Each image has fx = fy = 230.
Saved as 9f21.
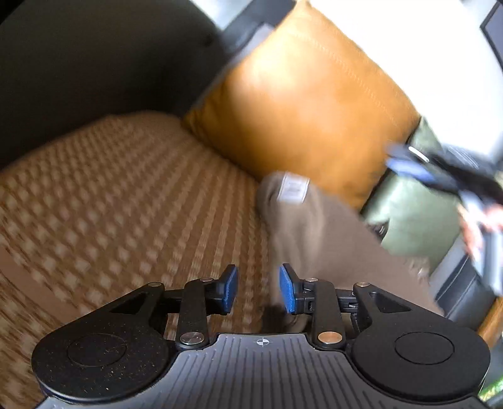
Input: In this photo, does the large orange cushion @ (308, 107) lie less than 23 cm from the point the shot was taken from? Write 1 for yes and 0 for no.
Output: 0
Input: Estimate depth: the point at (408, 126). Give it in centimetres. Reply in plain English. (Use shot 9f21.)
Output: Somewhere near 40.9 cm.
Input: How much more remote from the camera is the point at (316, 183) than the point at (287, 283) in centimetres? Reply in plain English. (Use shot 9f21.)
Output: The gap is 31.5 cm.
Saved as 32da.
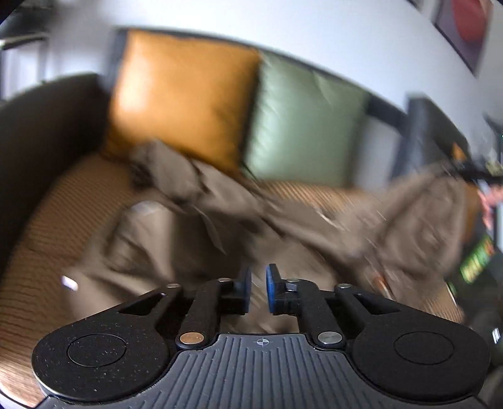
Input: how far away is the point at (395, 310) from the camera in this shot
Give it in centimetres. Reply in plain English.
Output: Roughly 7.1 cm.
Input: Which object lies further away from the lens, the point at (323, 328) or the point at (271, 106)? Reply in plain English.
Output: I'd go with the point at (271, 106).
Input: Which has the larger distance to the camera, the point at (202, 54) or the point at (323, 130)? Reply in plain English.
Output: The point at (323, 130), it's more distant.
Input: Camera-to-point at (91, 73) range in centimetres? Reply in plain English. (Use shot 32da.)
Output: It's roughly 53.8 cm from the lens.
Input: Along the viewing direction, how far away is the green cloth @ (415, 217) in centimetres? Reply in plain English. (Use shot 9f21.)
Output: Estimated at 49.6 cm.
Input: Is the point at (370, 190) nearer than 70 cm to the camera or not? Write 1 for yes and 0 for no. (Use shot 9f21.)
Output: 1
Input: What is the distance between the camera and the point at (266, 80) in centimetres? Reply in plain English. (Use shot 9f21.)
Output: Its depth is about 35.7 cm.
